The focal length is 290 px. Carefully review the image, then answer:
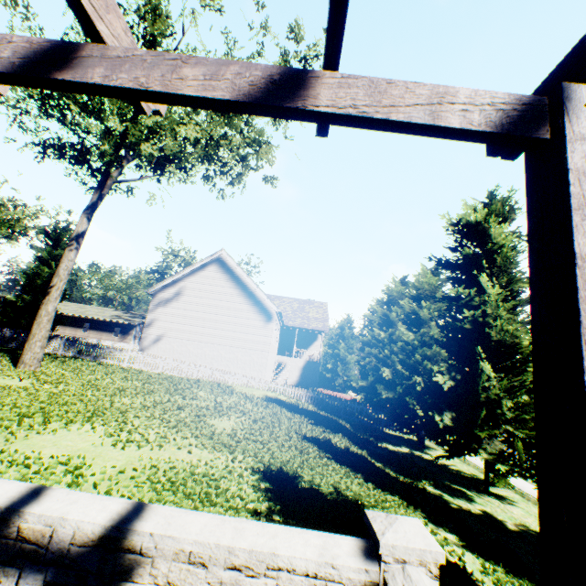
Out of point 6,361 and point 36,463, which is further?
point 6,361

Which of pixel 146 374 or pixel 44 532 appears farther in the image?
pixel 146 374

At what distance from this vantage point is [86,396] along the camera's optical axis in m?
9.91

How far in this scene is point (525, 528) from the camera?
8.23 meters

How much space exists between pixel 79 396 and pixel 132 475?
6041 millimetres

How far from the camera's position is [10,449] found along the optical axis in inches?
208

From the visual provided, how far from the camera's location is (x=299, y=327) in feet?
109

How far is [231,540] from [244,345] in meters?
21.5

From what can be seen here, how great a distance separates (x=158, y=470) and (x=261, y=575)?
4776mm

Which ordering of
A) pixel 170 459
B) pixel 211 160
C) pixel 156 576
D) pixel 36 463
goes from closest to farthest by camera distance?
pixel 156 576 → pixel 36 463 → pixel 170 459 → pixel 211 160

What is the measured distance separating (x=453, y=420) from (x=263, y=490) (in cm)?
781

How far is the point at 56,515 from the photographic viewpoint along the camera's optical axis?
6.92 feet

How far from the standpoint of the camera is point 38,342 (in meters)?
13.5

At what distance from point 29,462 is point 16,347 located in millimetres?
24616

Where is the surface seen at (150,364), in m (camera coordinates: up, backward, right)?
(-5.25, -21.39, -10.39)

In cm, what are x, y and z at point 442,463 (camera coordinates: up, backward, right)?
(-796, -1366, 698)

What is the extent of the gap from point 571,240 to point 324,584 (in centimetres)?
256

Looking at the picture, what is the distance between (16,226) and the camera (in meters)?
42.5

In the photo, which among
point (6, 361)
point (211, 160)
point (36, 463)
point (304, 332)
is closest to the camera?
point (36, 463)

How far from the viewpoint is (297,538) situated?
216 cm

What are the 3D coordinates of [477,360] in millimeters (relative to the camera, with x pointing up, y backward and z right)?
(-2629, -11445, 7207)

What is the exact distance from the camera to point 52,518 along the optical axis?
2.10 meters

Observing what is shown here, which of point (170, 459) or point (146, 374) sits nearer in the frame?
point (170, 459)
